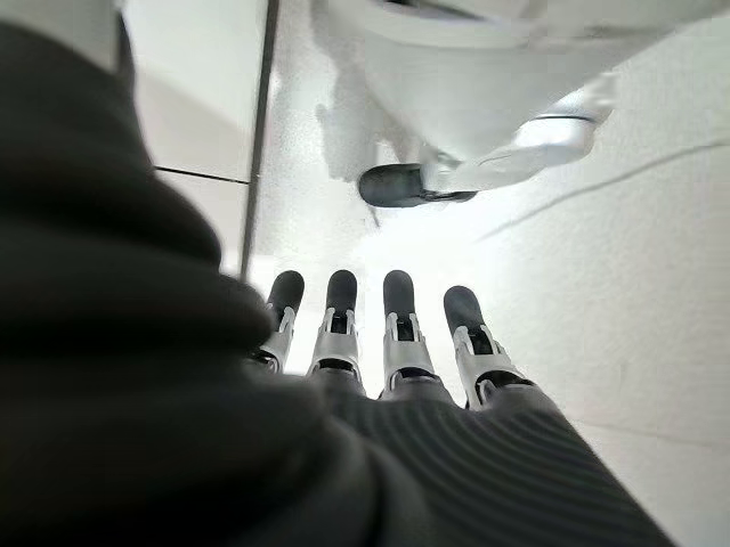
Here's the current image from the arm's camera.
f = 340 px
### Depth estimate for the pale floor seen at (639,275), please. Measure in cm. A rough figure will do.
52

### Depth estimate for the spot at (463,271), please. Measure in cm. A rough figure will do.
56

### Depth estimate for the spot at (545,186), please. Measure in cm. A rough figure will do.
52

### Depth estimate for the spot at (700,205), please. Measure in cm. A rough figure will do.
49

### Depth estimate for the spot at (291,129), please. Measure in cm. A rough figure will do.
56

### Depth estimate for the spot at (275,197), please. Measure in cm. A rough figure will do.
58

